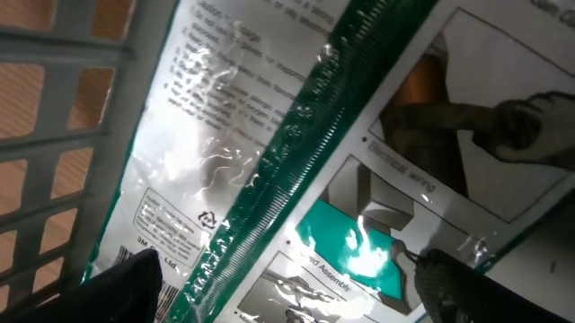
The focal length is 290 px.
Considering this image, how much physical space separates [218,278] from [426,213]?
8.8cm

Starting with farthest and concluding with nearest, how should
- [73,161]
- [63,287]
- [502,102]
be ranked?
[63,287], [73,161], [502,102]

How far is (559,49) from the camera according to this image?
7.2cm

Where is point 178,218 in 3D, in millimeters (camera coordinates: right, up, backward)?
(-47, -24, -123)

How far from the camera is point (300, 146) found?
0.10m

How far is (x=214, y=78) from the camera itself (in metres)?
0.10

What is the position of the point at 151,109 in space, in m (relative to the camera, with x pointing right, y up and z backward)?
(-0.053, 0.020, -0.112)

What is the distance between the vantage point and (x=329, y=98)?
0.09 metres

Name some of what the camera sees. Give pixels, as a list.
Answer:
- glossy film packet (269, 161)

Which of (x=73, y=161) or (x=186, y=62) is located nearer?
(x=186, y=62)

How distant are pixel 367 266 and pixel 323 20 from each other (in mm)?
84

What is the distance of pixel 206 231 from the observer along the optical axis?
4.73 inches

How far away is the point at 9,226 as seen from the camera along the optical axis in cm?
11.4

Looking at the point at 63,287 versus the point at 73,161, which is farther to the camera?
the point at 63,287

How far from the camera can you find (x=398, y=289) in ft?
0.34

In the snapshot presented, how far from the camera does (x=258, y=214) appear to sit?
111 millimetres

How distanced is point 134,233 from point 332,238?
9.2 centimetres

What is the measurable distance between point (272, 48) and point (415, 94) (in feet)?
0.15
